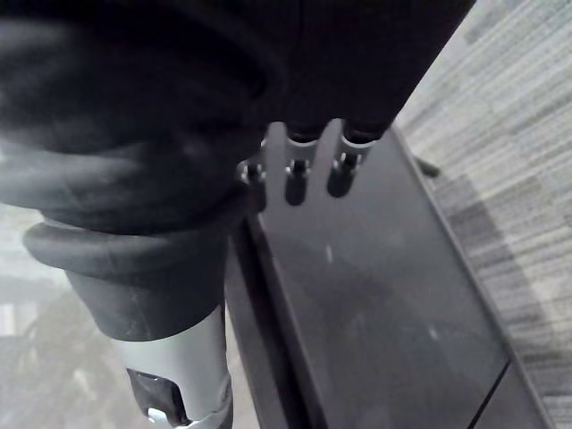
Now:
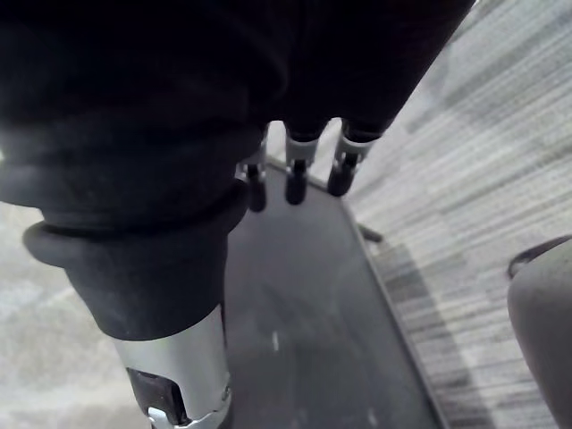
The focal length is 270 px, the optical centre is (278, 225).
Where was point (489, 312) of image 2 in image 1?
[566, 239]
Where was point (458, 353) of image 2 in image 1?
[528, 287]
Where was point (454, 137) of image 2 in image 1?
[525, 39]
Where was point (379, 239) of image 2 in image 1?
[436, 173]
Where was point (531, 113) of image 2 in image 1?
out of view
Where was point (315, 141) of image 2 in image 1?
on the gripper
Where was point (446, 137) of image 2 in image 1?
[515, 41]
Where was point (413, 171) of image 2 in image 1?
[475, 88]
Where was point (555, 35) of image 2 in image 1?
out of view
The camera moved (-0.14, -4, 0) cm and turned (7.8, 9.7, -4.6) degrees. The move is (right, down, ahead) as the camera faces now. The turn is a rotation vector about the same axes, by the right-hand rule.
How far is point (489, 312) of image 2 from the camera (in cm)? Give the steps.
In image 1: (566, 239)
Lens distortion: too large to triangulate
Depth by eye ≈ 52.9 cm
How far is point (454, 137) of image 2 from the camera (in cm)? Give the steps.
In image 1: (525, 39)
Lens distortion: too large to triangulate
Depth by eye ≈ 59.7 cm
